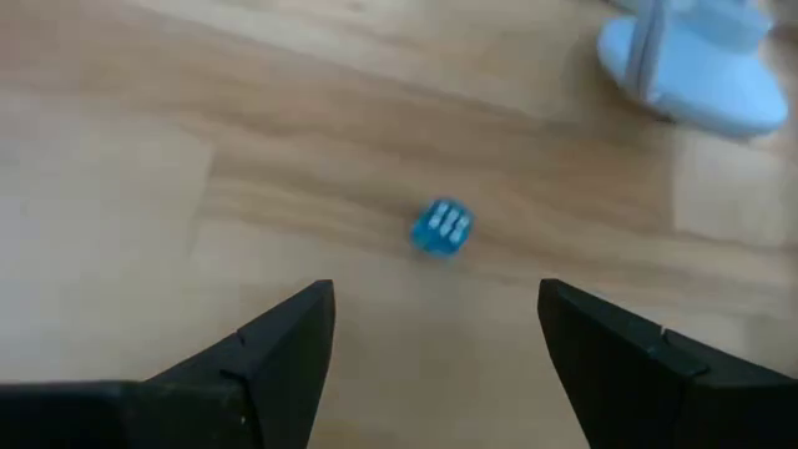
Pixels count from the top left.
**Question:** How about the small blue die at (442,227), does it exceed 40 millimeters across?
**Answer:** no

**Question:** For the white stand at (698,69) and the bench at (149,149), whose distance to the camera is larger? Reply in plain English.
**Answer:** Between the bench at (149,149) and the white stand at (698,69), the one that lies farther from the camera is the white stand.

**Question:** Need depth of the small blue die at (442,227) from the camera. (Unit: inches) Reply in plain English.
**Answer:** The range from the camera to the small blue die at (442,227) is 5.2 inches.

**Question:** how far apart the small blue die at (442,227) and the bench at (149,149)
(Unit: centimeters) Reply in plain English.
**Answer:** The distance of the small blue die at (442,227) from the bench at (149,149) is about 9.6 centimeters.

